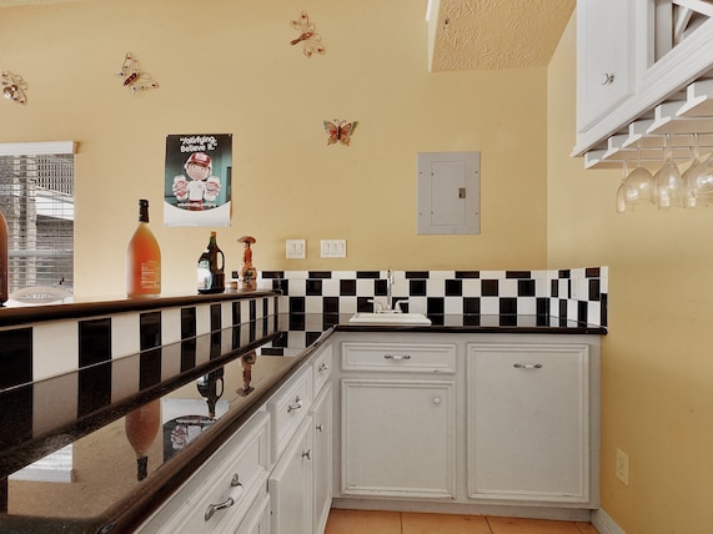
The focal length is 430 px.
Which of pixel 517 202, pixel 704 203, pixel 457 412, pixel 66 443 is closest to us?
pixel 66 443

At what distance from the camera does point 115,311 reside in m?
1.04

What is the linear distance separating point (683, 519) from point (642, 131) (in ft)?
3.92

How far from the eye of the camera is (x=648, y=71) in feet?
3.02

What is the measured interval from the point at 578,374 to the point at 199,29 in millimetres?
2805

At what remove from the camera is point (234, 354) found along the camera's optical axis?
120cm

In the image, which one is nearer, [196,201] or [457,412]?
[457,412]

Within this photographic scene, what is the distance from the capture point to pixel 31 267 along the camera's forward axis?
271 centimetres

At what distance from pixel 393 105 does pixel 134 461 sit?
2361mm

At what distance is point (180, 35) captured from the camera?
2.63 m

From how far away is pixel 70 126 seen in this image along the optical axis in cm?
267

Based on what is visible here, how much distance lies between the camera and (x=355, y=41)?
2.53 metres

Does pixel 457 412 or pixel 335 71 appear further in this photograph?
pixel 335 71

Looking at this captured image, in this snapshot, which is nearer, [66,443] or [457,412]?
[66,443]

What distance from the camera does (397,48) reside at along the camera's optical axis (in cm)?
250

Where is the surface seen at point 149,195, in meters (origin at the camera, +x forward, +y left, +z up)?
(2.62, 1.26, 0.44)

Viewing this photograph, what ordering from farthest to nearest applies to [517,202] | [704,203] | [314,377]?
[517,202] > [314,377] > [704,203]

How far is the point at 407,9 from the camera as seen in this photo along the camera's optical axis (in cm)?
249

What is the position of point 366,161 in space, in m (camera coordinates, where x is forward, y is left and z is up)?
(2.50, -0.06, 0.61)

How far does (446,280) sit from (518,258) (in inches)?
16.7

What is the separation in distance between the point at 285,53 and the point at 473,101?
1.15 metres

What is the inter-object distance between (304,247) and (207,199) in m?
0.65

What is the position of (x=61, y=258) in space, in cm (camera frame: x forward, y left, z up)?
(270, 184, 5)
